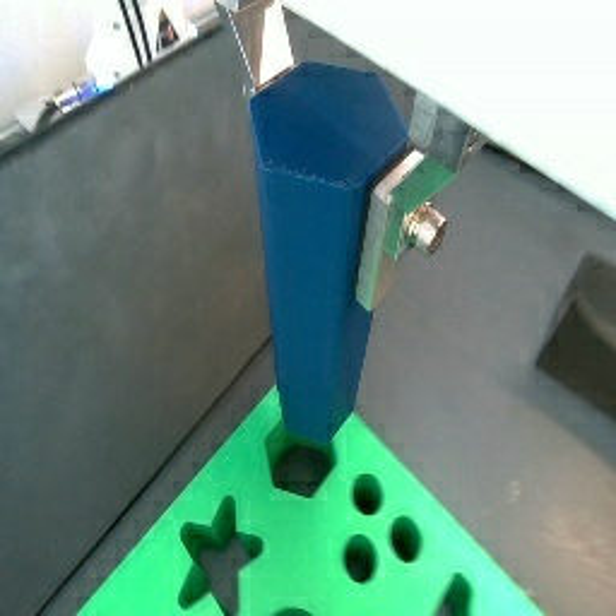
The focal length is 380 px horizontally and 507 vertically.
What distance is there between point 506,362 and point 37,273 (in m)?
0.404

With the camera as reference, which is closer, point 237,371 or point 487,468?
point 487,468

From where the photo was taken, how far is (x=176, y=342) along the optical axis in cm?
32.7

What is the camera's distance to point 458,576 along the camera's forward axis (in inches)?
9.22

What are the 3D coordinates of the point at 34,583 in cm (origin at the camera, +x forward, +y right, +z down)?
(26.9, -19.2, 14.8)

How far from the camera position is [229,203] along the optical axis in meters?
0.356

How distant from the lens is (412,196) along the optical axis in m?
0.109

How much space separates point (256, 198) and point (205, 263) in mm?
72

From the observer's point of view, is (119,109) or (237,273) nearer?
(119,109)

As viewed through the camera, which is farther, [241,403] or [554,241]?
[554,241]

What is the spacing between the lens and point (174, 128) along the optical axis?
0.329 meters

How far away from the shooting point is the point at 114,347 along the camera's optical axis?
299 millimetres

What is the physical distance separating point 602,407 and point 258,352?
1.026 feet

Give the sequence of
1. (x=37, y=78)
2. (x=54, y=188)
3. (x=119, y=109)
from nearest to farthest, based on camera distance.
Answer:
(x=54, y=188) < (x=119, y=109) < (x=37, y=78)

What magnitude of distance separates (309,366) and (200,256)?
0.191m

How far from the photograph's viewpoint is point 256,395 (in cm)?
35.2

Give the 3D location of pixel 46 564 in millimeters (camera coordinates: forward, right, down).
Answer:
(273, -186, 139)

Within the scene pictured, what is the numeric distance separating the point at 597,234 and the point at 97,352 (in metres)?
0.534

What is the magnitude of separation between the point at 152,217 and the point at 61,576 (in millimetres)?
218

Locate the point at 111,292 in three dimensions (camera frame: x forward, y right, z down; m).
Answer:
(0.299, -0.150, -0.011)

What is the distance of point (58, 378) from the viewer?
27.7 cm

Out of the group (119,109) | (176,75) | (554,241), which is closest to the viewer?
(119,109)

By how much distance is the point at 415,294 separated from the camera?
40.4 cm
